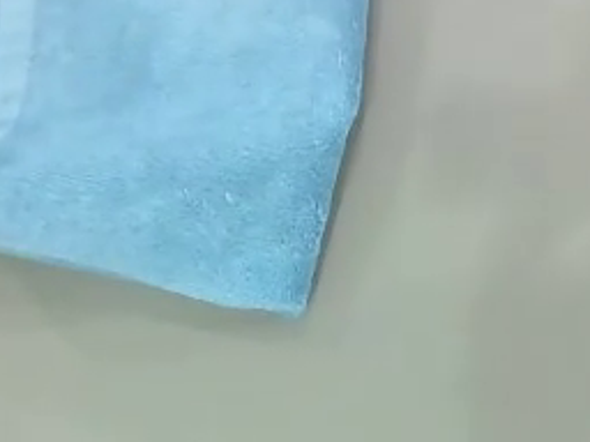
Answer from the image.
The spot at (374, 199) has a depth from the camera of 34.8cm.
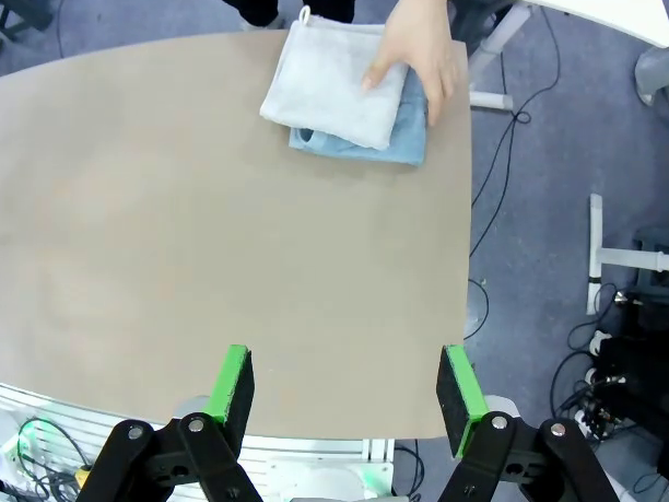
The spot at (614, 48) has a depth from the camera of 138.4cm.
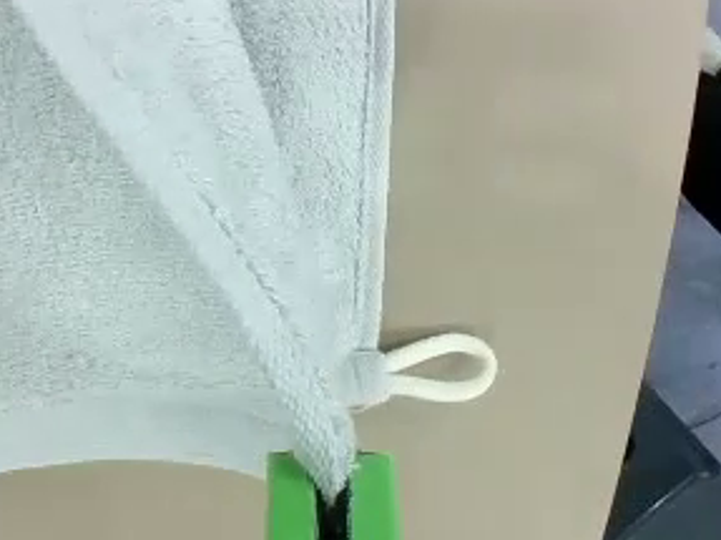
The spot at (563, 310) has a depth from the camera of 28.0cm.
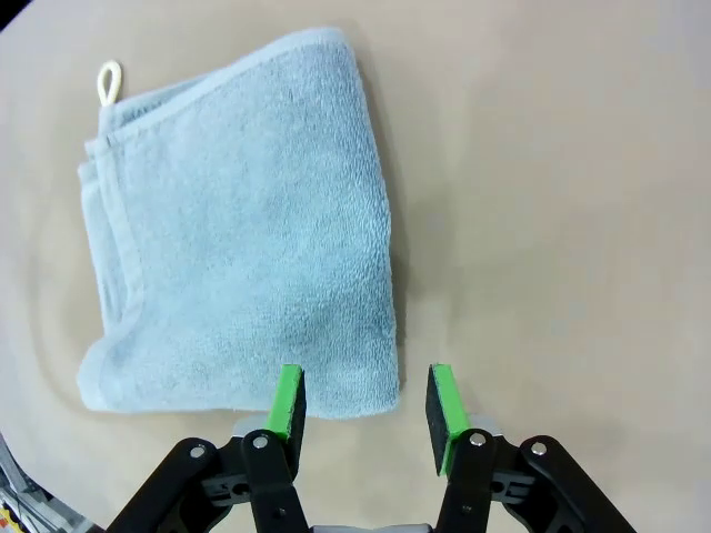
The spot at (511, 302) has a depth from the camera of 16.9cm.
